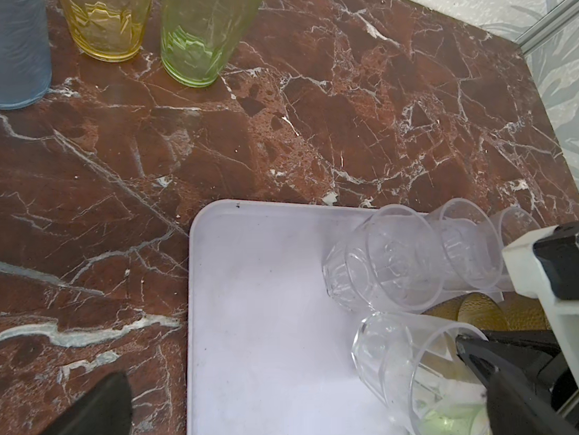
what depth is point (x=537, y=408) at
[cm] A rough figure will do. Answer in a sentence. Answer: From the lens, point (x=537, y=408) is about 8 centimetres away.
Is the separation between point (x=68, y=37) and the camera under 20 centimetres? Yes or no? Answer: no
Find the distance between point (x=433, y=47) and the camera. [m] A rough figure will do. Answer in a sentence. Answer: Point (x=433, y=47) has a depth from the camera of 0.58 metres.
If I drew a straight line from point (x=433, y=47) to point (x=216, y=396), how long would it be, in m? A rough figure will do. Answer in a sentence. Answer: The 3D distance between point (x=433, y=47) and point (x=216, y=396) comes to 0.59 metres.
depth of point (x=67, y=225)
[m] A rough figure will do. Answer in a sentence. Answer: From the viewpoint of this photo, point (x=67, y=225) is 0.29 metres away.
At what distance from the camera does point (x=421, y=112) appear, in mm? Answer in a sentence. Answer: In this image, the depth of point (x=421, y=112) is roughly 511 millimetres.
